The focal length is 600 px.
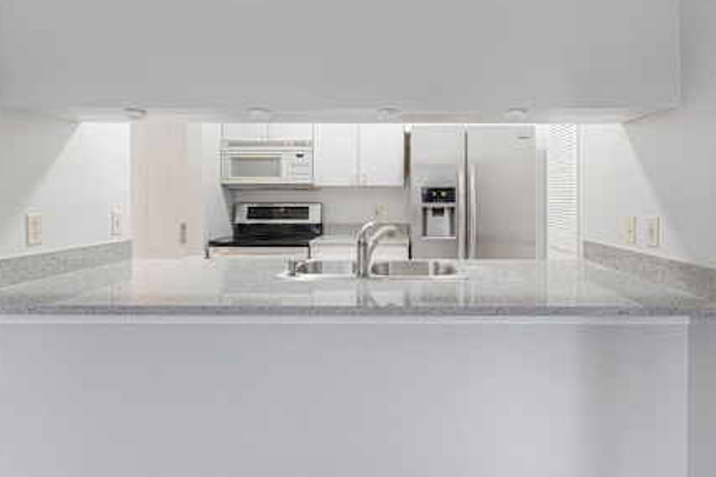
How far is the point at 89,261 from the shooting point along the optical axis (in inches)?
102

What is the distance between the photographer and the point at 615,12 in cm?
193

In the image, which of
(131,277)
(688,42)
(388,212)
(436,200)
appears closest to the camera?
(688,42)

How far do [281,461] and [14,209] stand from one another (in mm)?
1287

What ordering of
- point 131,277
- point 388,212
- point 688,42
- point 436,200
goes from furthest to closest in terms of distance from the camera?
point 388,212 → point 436,200 → point 131,277 → point 688,42

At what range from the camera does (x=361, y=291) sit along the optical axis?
2068mm

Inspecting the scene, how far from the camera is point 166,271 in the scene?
260 cm

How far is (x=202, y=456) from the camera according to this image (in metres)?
2.19

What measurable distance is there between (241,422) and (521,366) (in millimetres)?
1006

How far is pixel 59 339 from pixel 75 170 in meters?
0.71

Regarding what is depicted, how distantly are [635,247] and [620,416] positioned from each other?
24.6 inches

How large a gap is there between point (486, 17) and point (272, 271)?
1347 millimetres

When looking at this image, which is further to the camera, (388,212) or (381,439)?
(388,212)

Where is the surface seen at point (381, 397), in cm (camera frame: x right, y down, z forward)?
(9, 56, 214)

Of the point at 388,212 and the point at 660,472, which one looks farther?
the point at 388,212

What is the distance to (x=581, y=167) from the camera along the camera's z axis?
2.85m

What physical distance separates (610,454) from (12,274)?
217cm

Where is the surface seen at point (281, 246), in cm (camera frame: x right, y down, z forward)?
(-54, 5, 434)

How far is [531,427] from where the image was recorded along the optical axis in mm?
2106

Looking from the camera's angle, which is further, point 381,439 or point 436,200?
point 436,200

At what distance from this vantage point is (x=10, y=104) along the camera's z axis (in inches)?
81.7

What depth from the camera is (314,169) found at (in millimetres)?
4477

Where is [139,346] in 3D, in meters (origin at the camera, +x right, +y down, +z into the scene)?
(-0.76, 0.37, 2.18)
